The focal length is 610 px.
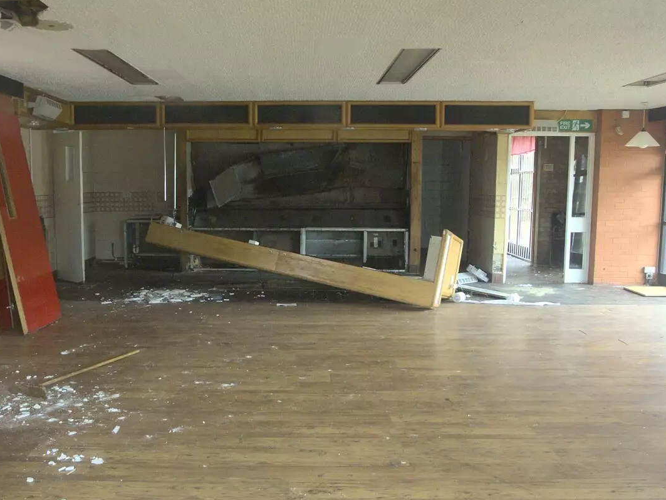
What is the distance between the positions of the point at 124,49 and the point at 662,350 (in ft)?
15.6

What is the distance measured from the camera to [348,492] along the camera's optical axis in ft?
8.38

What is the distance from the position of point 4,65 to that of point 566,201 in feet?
23.8

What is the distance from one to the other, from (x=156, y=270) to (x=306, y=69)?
176 inches

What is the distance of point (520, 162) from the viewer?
38.6 feet

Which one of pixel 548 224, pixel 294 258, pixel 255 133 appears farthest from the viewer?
pixel 548 224

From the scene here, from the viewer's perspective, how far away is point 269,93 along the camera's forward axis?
6.71m

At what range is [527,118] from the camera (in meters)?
7.33

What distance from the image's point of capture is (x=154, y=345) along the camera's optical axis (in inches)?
187

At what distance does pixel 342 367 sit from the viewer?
4304 millimetres

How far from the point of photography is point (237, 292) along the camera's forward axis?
718 centimetres

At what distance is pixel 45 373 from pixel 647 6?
170 inches

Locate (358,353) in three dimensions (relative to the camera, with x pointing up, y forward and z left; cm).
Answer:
(-80, 468, -19)

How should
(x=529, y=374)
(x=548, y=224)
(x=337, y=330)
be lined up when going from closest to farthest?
1. (x=529, y=374)
2. (x=337, y=330)
3. (x=548, y=224)

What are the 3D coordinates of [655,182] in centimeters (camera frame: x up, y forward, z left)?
(85, 807, -405)

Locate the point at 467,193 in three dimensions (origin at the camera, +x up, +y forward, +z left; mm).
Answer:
(868, 9660, -2072)

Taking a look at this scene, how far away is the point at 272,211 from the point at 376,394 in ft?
17.7

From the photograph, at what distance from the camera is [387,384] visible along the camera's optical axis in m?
3.97

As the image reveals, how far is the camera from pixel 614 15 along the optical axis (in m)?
3.71

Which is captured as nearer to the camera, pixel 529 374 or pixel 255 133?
pixel 529 374

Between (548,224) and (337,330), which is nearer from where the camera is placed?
(337,330)

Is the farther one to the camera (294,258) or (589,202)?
(589,202)

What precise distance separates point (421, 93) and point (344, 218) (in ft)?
8.78
